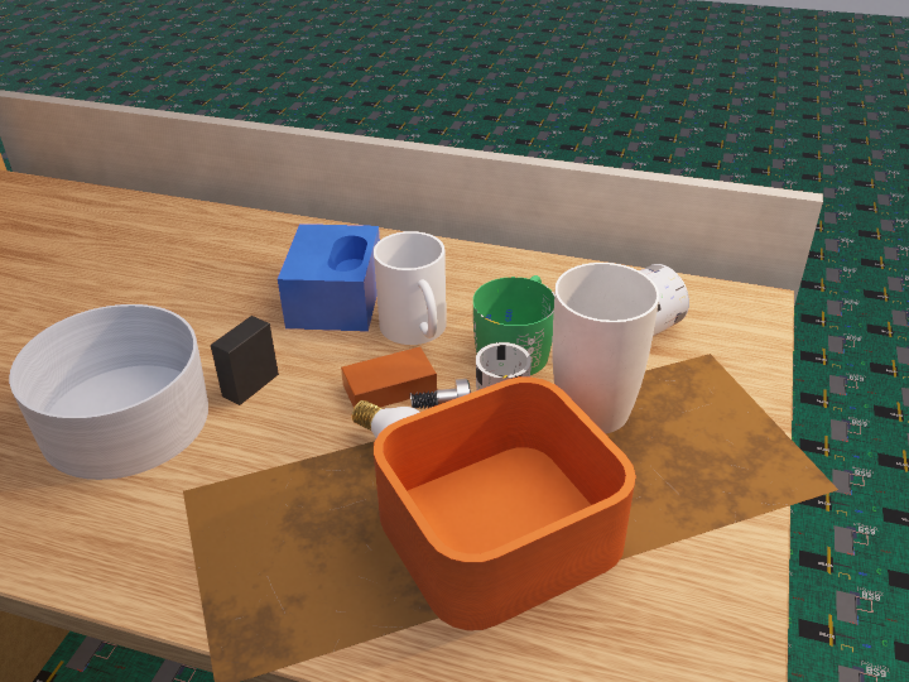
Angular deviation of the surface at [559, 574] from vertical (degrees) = 0
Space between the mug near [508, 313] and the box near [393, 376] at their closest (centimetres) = 5.8
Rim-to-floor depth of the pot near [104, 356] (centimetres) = 8.1
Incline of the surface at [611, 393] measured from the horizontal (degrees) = 85
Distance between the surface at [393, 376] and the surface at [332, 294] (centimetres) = 14.2
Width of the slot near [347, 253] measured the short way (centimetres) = 4.1
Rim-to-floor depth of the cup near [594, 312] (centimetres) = 14.6
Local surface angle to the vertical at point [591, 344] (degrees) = 1
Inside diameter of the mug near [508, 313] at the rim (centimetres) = 8.9
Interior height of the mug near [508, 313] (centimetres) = 7.3
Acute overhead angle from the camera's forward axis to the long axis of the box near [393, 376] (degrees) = 69
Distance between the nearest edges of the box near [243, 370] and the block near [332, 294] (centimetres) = 7.2
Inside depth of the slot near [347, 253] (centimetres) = 3.4
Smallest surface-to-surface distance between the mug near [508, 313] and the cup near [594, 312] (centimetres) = 3.0
